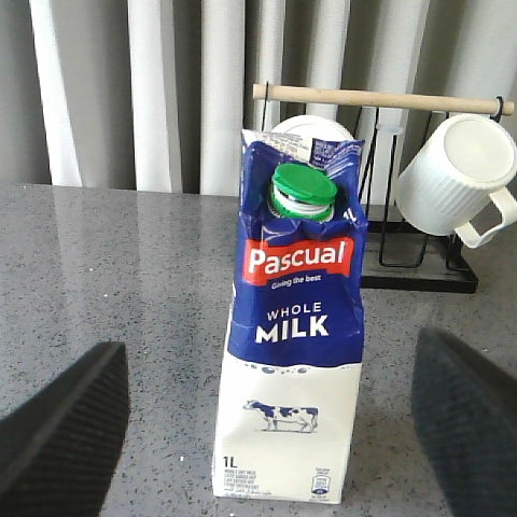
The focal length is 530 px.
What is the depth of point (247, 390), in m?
0.261
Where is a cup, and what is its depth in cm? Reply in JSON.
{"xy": [463, 167], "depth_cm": 44.2}
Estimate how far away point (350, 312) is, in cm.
25.0
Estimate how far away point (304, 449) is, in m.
0.286
